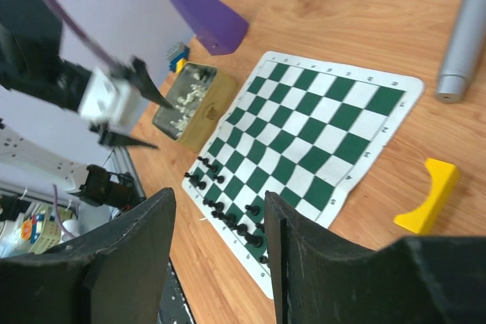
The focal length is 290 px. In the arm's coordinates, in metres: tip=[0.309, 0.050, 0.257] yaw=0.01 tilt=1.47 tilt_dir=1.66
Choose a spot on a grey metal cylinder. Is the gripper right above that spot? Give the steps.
Grey metal cylinder: at (470, 32)
Where the gripper would land: (374, 270)
Offset right in the image ≈ 0.165 m
Offset up in the image ≈ 0.214 m
Image right, in the arm's axes = (cos(yaw), sin(yaw)) = (cos(0.01), sin(0.01)) = (1.000, 0.010)
Image up, in the arm's axes = (-sin(yaw), cos(yaw)) = (-0.010, 1.000)
Move = offset right × image right + offset up × image up = 0.165 × (1.000, 0.010) + 0.214 × (-0.010, 1.000) = (0.163, 0.216) m
Goal = tip + move = (0.309, 0.050) + (0.163, 0.216) = (0.472, 0.266) m
Length of the move = √(0.163² + 0.216²) = 0.271 m
Lined up (within 0.02 m)? 0.271 ≥ 0.02, so no
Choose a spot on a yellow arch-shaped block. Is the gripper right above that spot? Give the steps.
Yellow arch-shaped block: at (416, 221)
Where the gripper would land: (374, 270)
Offset right in the image ≈ 0.056 m
Offset up in the image ≈ 0.033 m
Image right, in the arm's axes = (cos(yaw), sin(yaw)) = (cos(0.01), sin(0.01)) = (1.000, 0.010)
Image up, in the arm's axes = (-sin(yaw), cos(yaw)) = (-0.010, 1.000)
Move = offset right × image right + offset up × image up = 0.056 × (1.000, 0.010) + 0.033 × (-0.010, 1.000) = (0.056, 0.034) m
Goal = tip + move = (0.309, 0.050) + (0.056, 0.034) = (0.365, 0.084) m
Length of the move = √(0.056² + 0.034²) = 0.066 m
Lined up (within 0.02 m)? 0.066 ≥ 0.02, so no
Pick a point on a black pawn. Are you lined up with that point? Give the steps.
Black pawn: at (251, 208)
Where the gripper would land: (374, 270)
Offset right in the image ≈ -0.156 m
Offset up in the image ≈ 0.112 m
Image right, in the arm's axes = (cos(yaw), sin(yaw)) = (cos(0.01), sin(0.01)) = (1.000, 0.010)
Image up, in the arm's axes = (-sin(yaw), cos(yaw)) = (-0.010, 1.000)
Move = offset right × image right + offset up × image up = -0.156 × (1.000, 0.010) + 0.112 × (-0.010, 1.000) = (-0.157, 0.110) m
Goal = tip + move = (0.309, 0.050) + (-0.157, 0.110) = (0.152, 0.160) m
Length of the move = √((-0.157)² + 0.110²) = 0.192 m
Lined up (within 0.02 m)? 0.192 ≥ 0.02, so no
